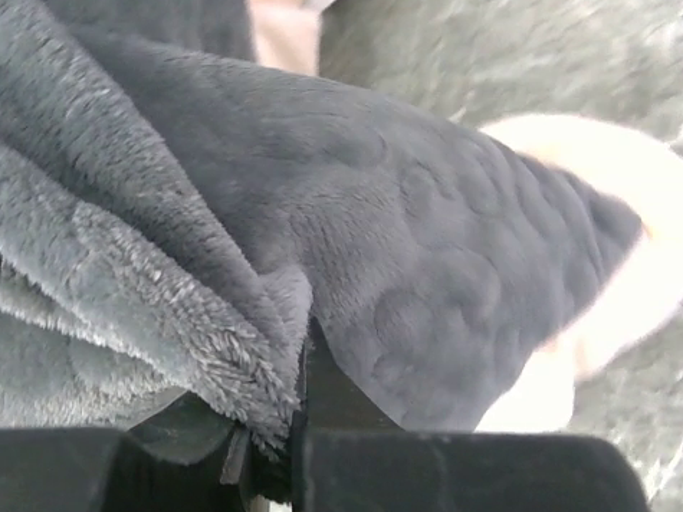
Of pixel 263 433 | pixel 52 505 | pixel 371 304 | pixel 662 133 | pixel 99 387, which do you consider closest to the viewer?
pixel 52 505

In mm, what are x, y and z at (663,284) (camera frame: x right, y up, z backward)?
(143, -13, -259)

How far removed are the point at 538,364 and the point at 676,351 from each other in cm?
7.5

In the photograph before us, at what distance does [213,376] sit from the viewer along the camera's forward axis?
84 mm

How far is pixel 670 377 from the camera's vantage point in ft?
0.878

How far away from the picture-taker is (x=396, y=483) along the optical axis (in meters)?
0.032

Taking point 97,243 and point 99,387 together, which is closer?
point 97,243

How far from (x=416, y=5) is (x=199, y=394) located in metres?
0.285

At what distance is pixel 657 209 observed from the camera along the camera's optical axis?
261 mm

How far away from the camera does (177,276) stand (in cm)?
8.8

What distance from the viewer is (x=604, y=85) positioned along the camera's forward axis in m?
0.280

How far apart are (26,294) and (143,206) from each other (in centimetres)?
2.6

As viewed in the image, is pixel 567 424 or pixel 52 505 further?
pixel 567 424

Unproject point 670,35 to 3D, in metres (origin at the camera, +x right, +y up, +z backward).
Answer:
(0.153, 0.103, -0.270)

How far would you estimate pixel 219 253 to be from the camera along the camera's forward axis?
9.8 centimetres

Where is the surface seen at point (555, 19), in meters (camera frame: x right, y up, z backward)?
(0.107, 0.119, -0.288)

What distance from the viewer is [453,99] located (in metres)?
0.305

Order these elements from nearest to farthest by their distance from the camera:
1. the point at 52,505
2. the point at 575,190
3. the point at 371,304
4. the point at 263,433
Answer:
the point at 52,505 → the point at 263,433 → the point at 371,304 → the point at 575,190

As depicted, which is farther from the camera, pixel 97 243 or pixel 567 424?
pixel 567 424

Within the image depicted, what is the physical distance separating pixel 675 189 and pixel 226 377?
24.8 centimetres

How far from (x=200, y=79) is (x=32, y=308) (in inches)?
2.48

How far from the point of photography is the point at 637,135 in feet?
0.896

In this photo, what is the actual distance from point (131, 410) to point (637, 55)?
0.277 m
